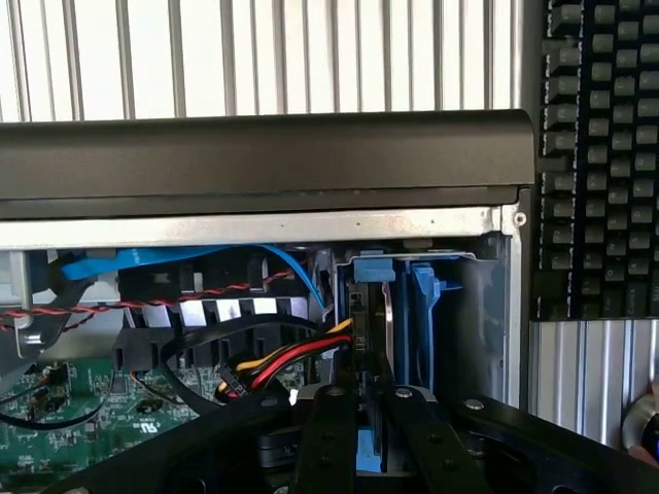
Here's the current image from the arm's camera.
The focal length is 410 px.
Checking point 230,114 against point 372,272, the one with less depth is point 372,272.
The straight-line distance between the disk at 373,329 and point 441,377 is 7 cm.
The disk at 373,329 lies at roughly 18 cm from the camera.
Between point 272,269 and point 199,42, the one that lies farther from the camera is point 199,42.
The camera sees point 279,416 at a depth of 10 cm.
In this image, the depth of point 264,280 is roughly 22 cm.
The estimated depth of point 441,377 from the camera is 22 cm.
